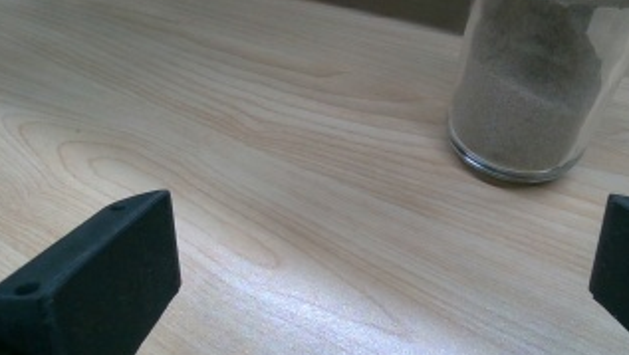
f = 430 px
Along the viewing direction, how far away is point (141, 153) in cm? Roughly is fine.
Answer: Roughly 16 centimeters from the viewpoint.
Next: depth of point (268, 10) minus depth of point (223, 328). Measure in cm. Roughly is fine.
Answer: About 13 centimeters.
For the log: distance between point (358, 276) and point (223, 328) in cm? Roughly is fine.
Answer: Looks like 4 centimeters.
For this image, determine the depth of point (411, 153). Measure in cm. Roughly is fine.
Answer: Roughly 15 centimeters.
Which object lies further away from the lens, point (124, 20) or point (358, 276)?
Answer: Point (124, 20), by depth.
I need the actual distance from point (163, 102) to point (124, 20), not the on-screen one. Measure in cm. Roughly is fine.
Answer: My estimate is 9 centimeters.
